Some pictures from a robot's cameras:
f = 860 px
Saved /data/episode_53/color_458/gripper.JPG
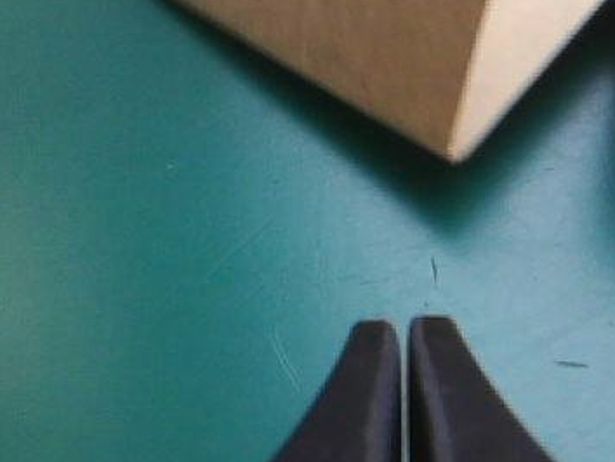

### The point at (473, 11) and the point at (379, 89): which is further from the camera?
the point at (379, 89)

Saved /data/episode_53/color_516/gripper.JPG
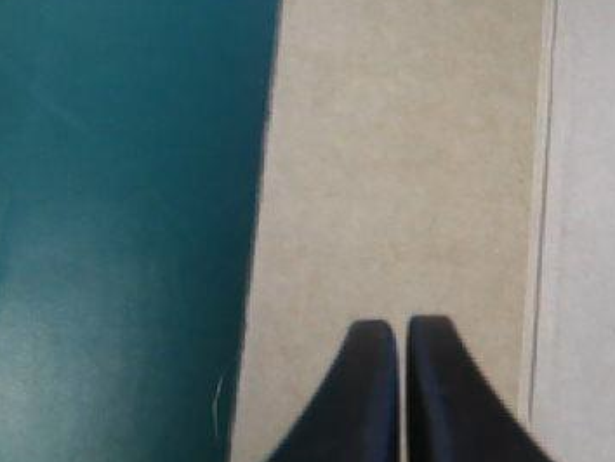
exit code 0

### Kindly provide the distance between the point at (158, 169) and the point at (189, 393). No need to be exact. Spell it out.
seven centimetres

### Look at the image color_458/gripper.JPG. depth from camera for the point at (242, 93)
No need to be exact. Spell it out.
thirty-two centimetres

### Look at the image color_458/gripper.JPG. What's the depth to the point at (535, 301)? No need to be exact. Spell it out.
twenty-seven centimetres

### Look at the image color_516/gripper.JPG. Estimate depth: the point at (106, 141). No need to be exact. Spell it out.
twenty-six centimetres

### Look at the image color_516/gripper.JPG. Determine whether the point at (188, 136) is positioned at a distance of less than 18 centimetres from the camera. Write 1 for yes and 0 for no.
0

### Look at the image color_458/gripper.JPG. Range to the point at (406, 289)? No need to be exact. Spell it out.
twenty-eight centimetres

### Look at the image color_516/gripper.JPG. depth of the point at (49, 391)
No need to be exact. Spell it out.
twenty-six centimetres

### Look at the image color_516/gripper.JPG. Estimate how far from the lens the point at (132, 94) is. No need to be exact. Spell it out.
twenty-six centimetres

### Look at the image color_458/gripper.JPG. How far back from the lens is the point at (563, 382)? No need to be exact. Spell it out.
twenty-six centimetres

